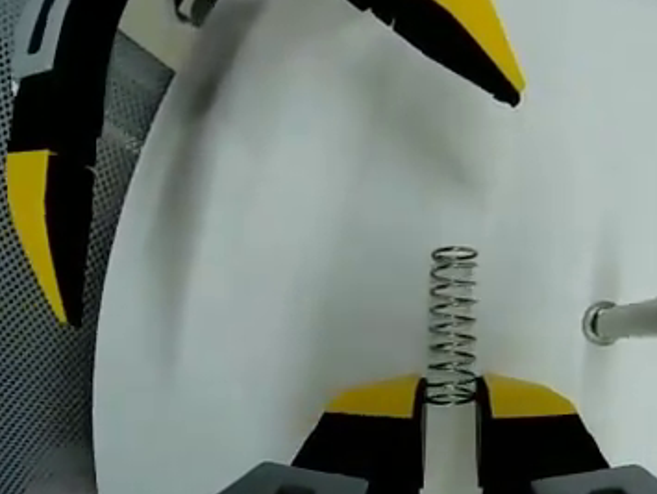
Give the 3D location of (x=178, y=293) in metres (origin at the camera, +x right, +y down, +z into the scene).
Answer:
(-0.066, 0.021, 0.161)

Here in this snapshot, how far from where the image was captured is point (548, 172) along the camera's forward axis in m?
0.131

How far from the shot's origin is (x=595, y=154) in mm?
127

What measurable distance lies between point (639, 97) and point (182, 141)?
0.218 metres

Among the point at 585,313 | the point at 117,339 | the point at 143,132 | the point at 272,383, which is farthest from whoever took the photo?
the point at 143,132

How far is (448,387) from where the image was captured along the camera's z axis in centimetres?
11.6

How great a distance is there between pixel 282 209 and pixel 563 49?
0.481 ft

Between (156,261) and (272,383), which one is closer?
(272,383)

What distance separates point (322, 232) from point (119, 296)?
0.354ft

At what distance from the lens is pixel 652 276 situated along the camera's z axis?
111 mm

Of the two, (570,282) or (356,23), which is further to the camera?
(356,23)

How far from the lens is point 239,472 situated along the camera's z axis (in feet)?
0.454

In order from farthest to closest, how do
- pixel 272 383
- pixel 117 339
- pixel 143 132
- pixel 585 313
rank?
1. pixel 143 132
2. pixel 117 339
3. pixel 272 383
4. pixel 585 313

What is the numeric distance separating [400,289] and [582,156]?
3.54 inches

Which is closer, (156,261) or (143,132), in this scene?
(156,261)

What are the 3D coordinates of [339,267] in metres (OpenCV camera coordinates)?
(0.004, 0.007, 0.144)

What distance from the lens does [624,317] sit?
92 mm

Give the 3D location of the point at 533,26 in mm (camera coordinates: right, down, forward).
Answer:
(93, -106, 146)

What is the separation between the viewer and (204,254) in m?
0.161

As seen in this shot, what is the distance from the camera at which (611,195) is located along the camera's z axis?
0.399 ft

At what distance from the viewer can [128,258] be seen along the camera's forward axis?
6.79 inches

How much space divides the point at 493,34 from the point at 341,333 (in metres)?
0.110

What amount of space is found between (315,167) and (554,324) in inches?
4.31
